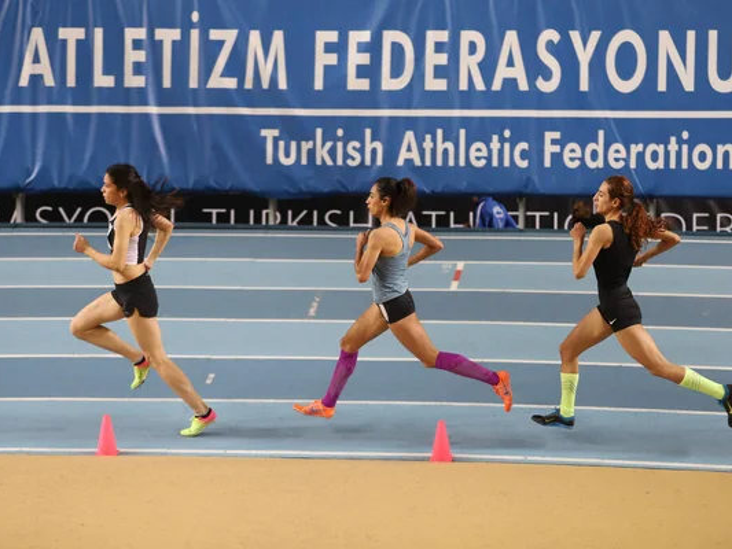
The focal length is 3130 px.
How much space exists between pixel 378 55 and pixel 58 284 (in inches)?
226

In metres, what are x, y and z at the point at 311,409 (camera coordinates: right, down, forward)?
(-0.36, 0.88, 20.30)

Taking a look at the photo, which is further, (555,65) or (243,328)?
(555,65)

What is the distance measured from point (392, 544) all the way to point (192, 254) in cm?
1791

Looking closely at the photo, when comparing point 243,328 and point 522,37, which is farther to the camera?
point 522,37

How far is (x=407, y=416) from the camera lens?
2114 centimetres

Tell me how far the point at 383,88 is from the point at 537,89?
5.49 feet

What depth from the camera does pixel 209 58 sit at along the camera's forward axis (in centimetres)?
3419

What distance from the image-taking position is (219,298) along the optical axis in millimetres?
28702

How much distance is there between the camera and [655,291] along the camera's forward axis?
29.4m

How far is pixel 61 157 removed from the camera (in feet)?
113

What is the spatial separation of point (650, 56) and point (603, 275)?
1459 cm

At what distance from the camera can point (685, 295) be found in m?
29.1

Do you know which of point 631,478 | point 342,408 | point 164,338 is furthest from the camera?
point 164,338

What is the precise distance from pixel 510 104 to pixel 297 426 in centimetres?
1374

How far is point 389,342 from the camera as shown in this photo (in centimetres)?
2586

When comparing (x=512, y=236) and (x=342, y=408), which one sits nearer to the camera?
(x=342, y=408)

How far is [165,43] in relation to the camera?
1350 inches

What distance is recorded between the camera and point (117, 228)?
62.6 feet

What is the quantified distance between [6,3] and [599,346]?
11105mm

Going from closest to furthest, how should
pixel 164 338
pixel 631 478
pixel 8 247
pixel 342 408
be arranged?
1. pixel 631 478
2. pixel 342 408
3. pixel 164 338
4. pixel 8 247

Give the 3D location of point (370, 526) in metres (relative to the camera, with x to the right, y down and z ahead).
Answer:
(0.02, 1.25, 15.57)

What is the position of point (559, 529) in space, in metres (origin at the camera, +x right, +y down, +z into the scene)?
(0.96, 1.26, 15.50)
